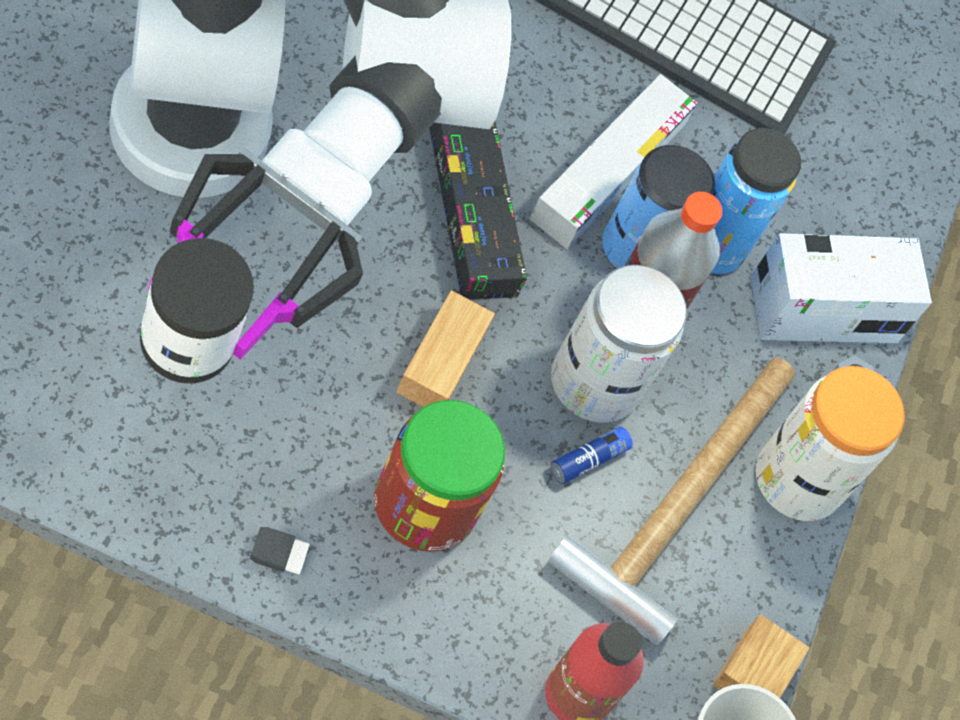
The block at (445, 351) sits 5.9 ft from the camera.
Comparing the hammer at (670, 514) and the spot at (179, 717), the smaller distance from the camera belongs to the hammer at (670, 514).
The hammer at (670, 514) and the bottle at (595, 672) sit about 0.7 ft from each other.
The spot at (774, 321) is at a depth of 6.1 ft.
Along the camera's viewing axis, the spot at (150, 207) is 6.0 ft out.
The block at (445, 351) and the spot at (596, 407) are 0.4 ft apart.
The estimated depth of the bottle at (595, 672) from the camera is 5.3 ft.
